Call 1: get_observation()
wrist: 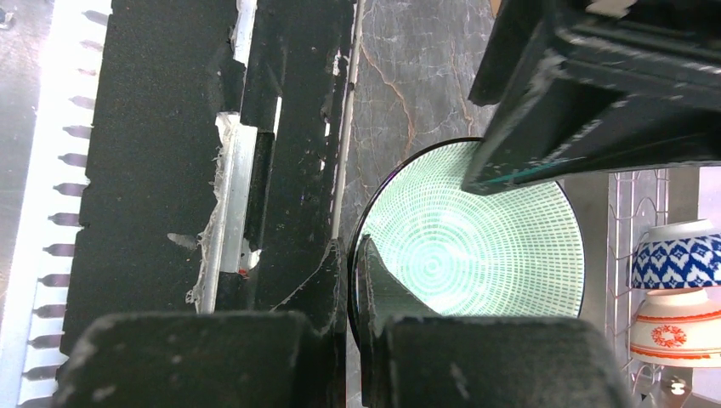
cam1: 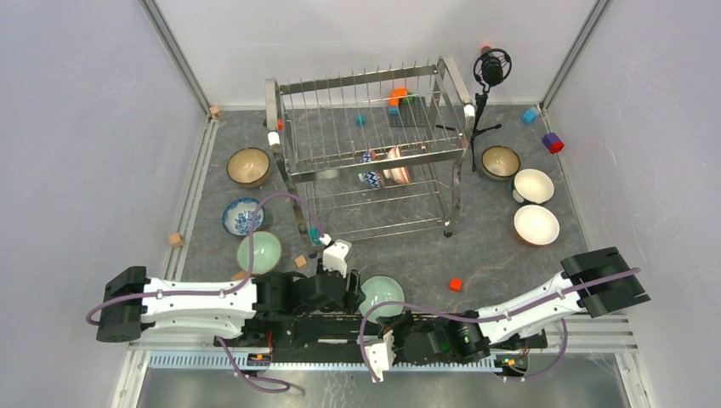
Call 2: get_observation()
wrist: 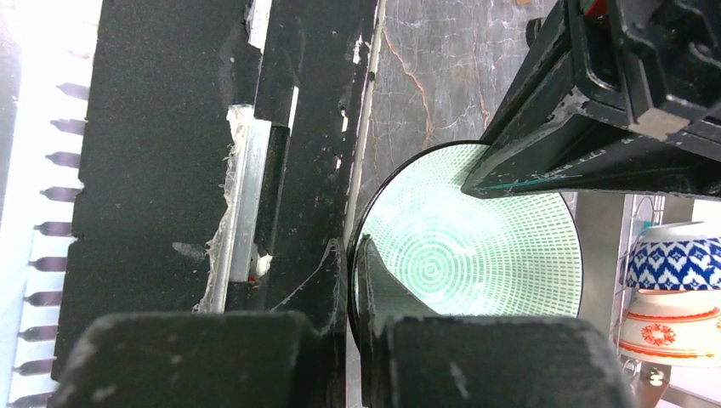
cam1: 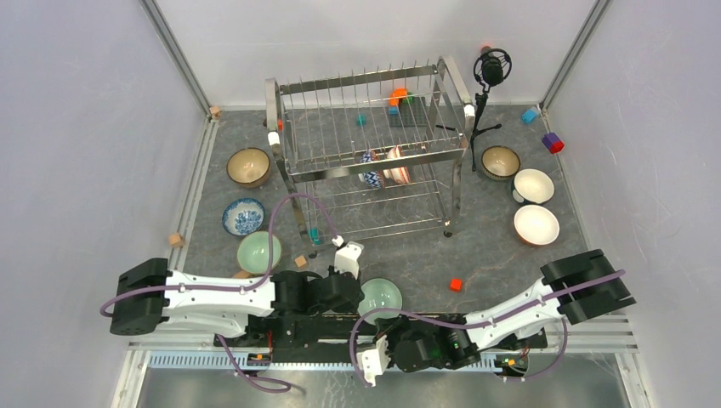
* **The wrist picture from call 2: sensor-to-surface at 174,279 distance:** 13.5 cm.
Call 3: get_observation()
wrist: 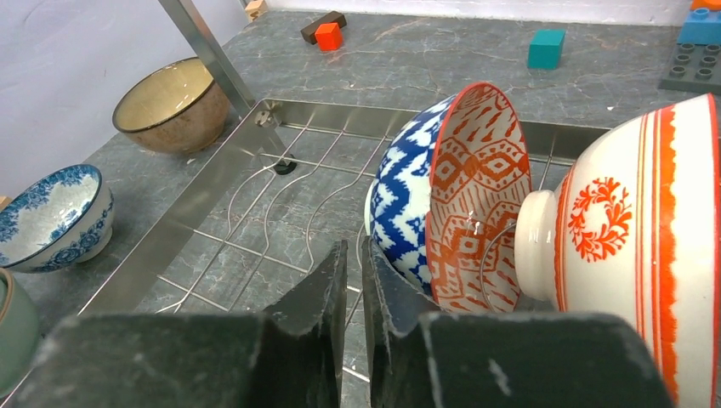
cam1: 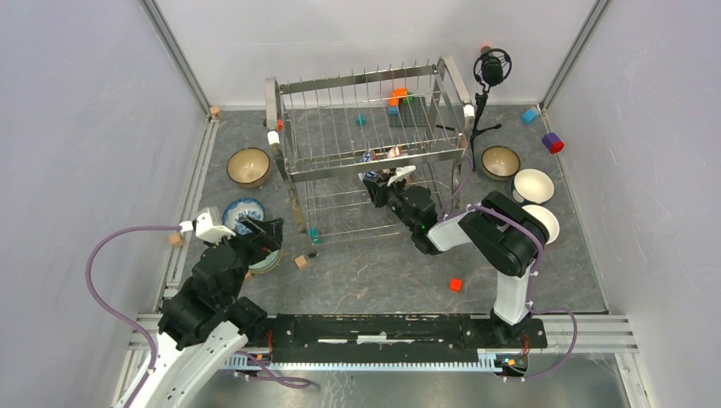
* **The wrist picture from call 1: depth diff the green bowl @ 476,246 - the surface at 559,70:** 8.8 cm.
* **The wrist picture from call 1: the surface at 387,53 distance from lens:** 22.7 cm.
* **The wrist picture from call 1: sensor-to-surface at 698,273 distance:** 32.6 cm.
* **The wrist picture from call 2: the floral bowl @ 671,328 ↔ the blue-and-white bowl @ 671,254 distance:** 7.3 cm.
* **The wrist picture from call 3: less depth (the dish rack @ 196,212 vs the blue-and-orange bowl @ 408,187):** The blue-and-orange bowl.
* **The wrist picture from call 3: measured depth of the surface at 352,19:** 52.8 cm.
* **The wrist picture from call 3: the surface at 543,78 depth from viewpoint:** 34.2 cm.
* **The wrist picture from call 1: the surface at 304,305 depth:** 8.1 cm.
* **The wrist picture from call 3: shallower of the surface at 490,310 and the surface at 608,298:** The surface at 608,298.
